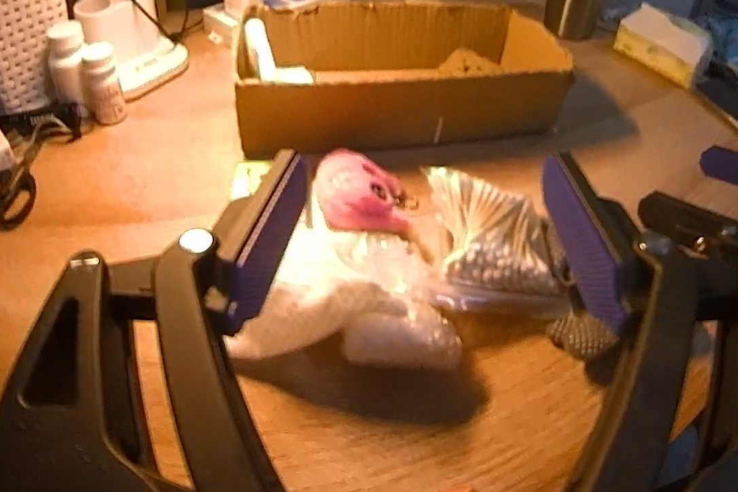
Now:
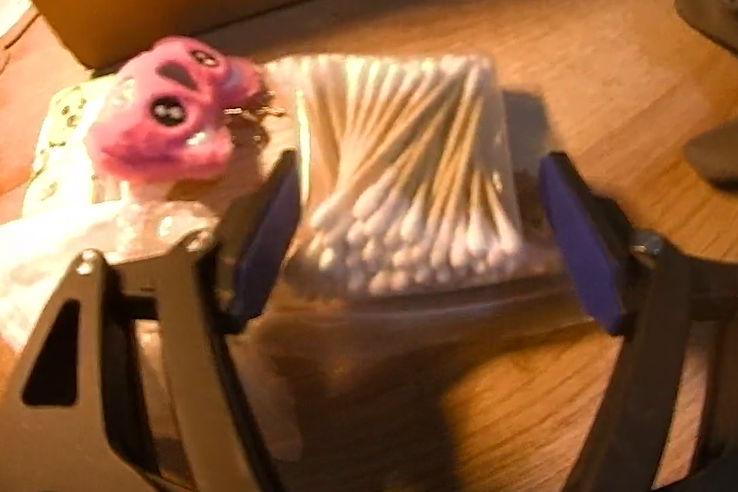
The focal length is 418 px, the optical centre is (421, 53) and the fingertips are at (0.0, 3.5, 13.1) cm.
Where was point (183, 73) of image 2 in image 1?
[375, 172]
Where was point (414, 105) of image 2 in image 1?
[503, 208]
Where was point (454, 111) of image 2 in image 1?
[519, 214]
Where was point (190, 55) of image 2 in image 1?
[370, 163]
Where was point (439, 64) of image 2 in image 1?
[513, 194]
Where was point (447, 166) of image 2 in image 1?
[517, 234]
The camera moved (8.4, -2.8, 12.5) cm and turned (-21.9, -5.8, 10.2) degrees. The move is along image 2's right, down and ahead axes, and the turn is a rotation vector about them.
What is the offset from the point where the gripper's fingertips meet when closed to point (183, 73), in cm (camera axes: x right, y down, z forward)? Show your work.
Match in image 1: (375, 172)
Lens distortion: too large to triangulate
Depth ≈ 12.7 cm
Right of the camera ≈ -8.2 cm
Down from the camera ≈ 0.7 cm
From the fingertips = (right, down, depth) − fingertips = (-8.2, 0.7, 12.7) − (0.0, 3.5, 13.1) = (-8.2, -2.8, -0.4) cm
Between the fingers? no
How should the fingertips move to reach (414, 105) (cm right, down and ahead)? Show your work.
Match in image 1: (503, 208)
Lens distortion: too large to triangulate
Depth ≈ 11.3 cm
Right of the camera = (x − centre x) × depth ÷ focal length = (414 − 421) × 11.3 ÷ 418 = -0.2 cm
Down from the camera = (y − centre y) × depth ÷ focal length = (105 − 53) × 11.3 ÷ 418 = 1.4 cm
From the fingertips = (right, down, depth) − fingertips = (-0.2, 1.4, 11.3) − (0.0, 3.5, 13.1) = (-0.2, -2.1, -1.8) cm
Between the fingers? no
